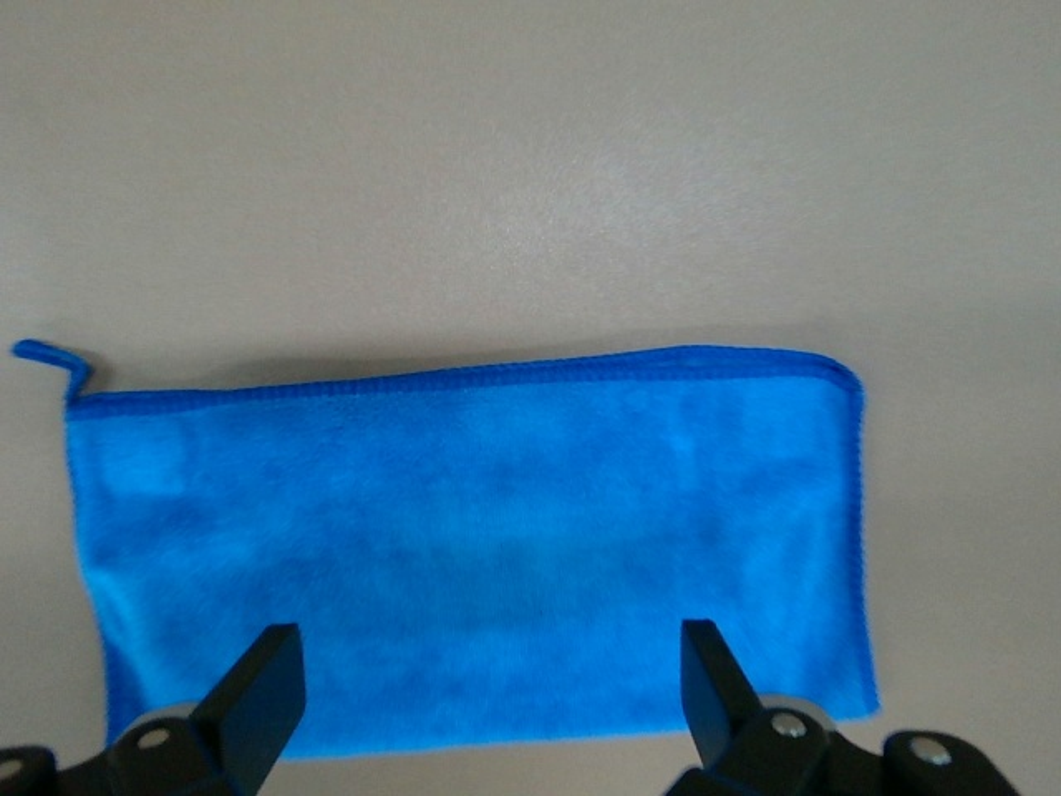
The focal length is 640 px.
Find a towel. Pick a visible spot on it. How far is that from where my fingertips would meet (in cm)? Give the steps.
Where the fingertips would meet: at (492, 634), depth ≈ 16.4 cm
Towel: at (488, 543), depth ≈ 24.2 cm
Forward = object depth − fingertip depth = 24.2 − 16.4 = 7.8 cm
Right of the fingertips ≈ -0.7 cm
Down from the fingertips ≈ -0.6 cm
Total distance = √(forward² + right² + down²) = √(7.8² + (-0.7)² + (-0.6)²) = 7.9 cm
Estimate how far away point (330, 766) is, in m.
0.257
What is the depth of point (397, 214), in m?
0.226
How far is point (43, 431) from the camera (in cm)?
23.3
